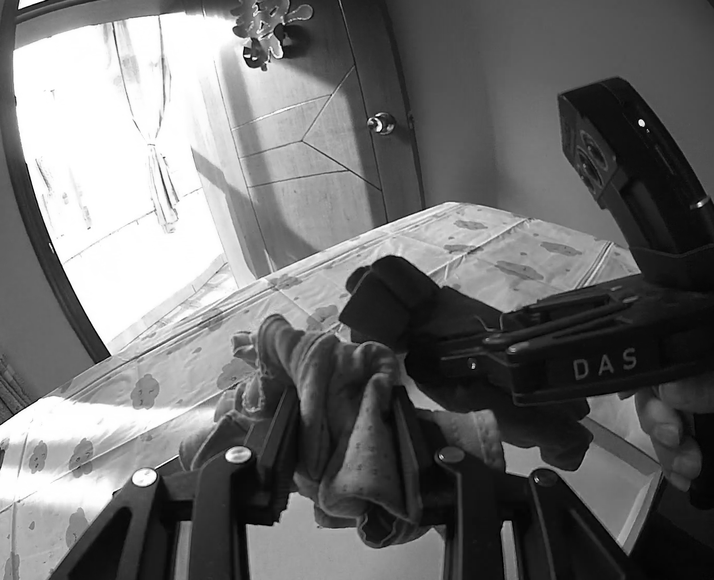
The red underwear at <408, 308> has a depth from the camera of 5.3 inches.
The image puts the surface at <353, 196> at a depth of 35.5 inches.
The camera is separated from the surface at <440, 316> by 5.3 inches.
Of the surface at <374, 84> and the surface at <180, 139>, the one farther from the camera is the surface at <180, 139>.
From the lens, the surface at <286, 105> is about 32.1 inches away.
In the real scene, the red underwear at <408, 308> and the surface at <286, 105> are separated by 35.8 inches, point to point.
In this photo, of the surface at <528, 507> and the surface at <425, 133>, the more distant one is the surface at <425, 133>.
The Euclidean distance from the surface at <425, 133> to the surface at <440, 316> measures 30.8 inches.
